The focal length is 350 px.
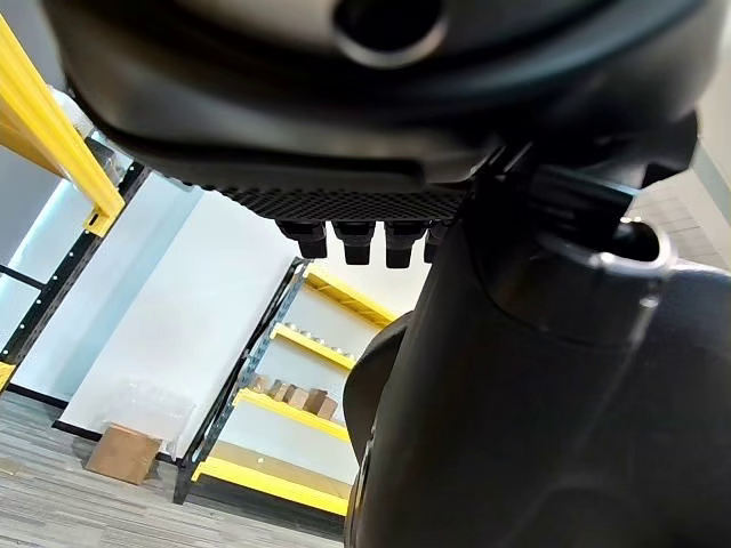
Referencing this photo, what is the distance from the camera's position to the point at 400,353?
9.7 cm

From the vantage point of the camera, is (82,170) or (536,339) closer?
(536,339)

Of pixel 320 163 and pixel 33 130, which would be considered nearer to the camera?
pixel 320 163

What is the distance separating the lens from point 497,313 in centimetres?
6.5

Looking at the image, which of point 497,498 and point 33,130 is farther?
point 33,130

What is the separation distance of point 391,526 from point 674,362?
0.074 metres

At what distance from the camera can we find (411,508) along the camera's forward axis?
8.3 centimetres

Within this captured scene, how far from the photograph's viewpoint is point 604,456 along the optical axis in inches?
2.82

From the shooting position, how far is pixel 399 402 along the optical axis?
0.091 metres

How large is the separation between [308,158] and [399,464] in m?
0.072

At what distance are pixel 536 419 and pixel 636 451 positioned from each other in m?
0.022

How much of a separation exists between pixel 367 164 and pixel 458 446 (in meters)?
0.062

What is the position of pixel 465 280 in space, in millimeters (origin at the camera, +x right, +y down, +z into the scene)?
(17, -2, 70)

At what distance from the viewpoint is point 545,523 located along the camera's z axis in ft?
0.262

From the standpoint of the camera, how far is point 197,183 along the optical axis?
0.213ft

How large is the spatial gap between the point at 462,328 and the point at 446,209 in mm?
29

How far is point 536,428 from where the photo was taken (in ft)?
0.229

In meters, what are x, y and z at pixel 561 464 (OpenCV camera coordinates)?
(0.038, 0.037, 0.073)

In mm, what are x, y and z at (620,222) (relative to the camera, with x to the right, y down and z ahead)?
(41, -12, 58)

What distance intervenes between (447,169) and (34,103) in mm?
635

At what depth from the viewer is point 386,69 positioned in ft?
0.149
